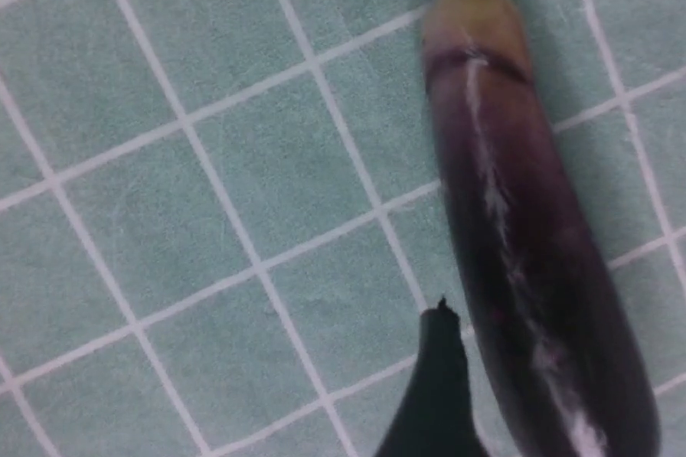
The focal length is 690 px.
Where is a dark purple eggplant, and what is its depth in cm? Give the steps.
Location: (515, 234)
Endpoints: (449, 228), (571, 184)
Size in pixels = √((571 - 449)² + (228 - 184)²) = 130 px
Physical size ≈ 3.2 cm
Distance = focal length × physical size / size in pixels = 690 × 3.2 / 130 = 17.0 cm
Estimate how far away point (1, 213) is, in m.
0.191
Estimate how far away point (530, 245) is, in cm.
16.7
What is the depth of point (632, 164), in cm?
21.1
